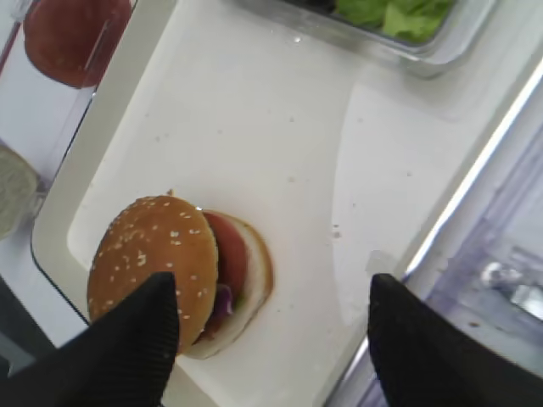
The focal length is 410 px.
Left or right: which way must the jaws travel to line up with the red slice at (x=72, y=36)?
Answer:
left
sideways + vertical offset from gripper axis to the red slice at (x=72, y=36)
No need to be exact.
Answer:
left 14 cm, up 7 cm
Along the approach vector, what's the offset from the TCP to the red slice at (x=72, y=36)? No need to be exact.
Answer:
21 cm
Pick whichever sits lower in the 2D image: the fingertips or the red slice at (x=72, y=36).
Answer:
the fingertips
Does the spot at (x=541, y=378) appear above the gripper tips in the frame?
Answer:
no
